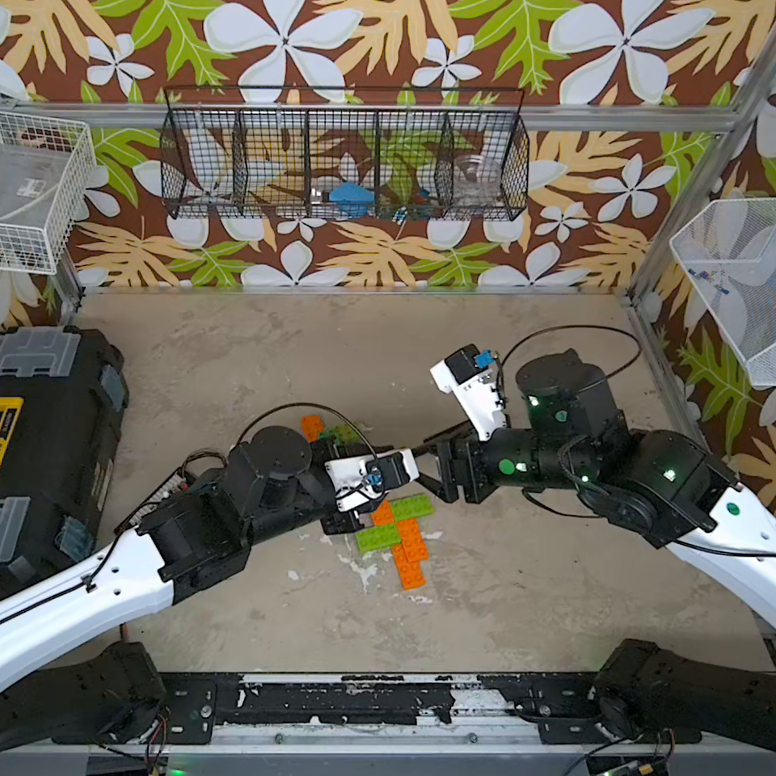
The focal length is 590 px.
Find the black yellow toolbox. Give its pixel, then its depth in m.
(12, 499), 0.744 m
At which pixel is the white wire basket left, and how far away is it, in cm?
(1, 191), 86.8 cm
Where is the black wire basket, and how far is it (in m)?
(428, 153), 0.988 m
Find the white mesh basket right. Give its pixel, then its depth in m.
(775, 276), 0.895 m
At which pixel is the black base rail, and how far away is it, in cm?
(565, 707), 75.7 cm
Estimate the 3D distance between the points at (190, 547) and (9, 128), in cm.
77.2
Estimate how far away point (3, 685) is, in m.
0.442
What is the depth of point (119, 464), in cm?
98.0
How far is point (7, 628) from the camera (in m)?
0.442
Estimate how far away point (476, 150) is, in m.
0.998
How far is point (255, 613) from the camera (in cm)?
83.9
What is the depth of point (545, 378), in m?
0.506
